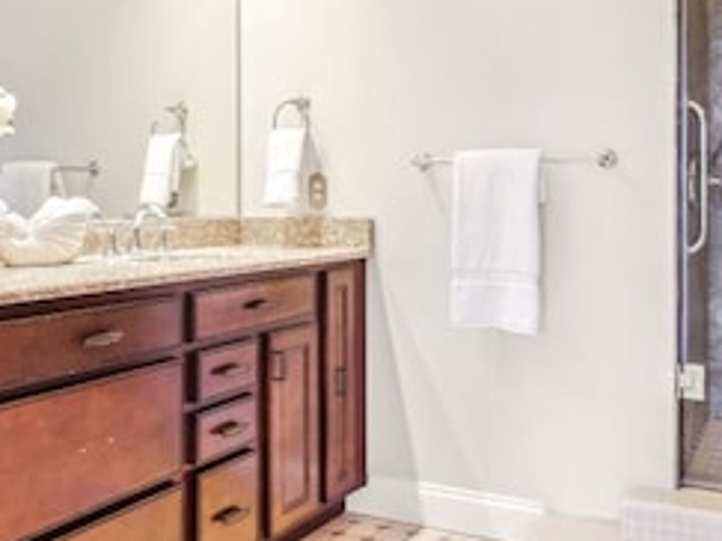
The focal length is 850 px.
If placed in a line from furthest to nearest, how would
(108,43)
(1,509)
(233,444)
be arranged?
(108,43), (233,444), (1,509)

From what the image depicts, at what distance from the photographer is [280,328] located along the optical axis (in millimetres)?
2470

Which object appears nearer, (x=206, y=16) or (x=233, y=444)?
(x=233, y=444)

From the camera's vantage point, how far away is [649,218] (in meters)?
2.43

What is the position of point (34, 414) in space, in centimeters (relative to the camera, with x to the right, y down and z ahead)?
(-63, 27, 170)

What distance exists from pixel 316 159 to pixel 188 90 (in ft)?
1.63

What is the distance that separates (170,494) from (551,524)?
1.13 m

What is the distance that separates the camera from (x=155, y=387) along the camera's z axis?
2002mm

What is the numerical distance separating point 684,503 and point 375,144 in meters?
1.44

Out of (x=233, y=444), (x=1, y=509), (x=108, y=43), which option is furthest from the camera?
(x=108, y=43)

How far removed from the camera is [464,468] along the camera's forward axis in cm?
275

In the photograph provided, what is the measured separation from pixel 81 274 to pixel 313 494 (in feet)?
3.60

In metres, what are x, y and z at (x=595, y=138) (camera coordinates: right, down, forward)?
(0.70, -0.40, 2.48)

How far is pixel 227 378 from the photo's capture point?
7.36ft

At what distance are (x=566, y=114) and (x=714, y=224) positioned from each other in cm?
86

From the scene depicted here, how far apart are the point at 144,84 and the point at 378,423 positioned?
1.37 meters

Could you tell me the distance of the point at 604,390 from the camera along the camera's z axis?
99.7 inches

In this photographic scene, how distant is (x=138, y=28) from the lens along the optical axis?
9.12 ft

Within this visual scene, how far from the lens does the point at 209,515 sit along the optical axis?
219 cm

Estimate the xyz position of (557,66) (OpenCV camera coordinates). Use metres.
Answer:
(0.60, -0.62, 2.52)

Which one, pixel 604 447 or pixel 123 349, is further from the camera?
pixel 604 447

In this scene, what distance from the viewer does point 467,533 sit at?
2740 millimetres

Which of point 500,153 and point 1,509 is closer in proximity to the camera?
point 1,509
